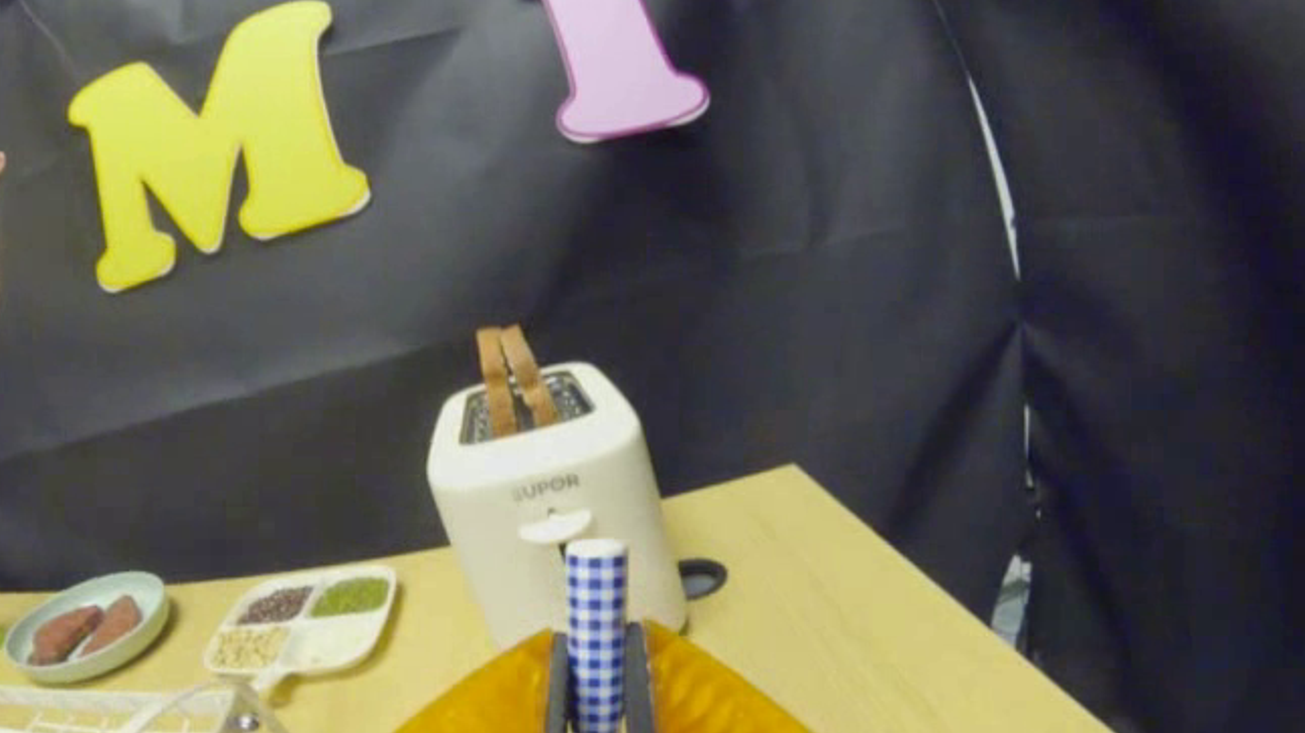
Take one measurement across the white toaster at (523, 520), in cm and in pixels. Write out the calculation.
True size: about 11.2 cm
Endpoints: (448, 539), (656, 487)
Size in the image = sqrt((656 - 448)^2 + (539 - 487)^2) = 214 px
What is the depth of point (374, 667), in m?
0.388
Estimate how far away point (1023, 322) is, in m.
0.652
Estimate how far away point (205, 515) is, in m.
0.613
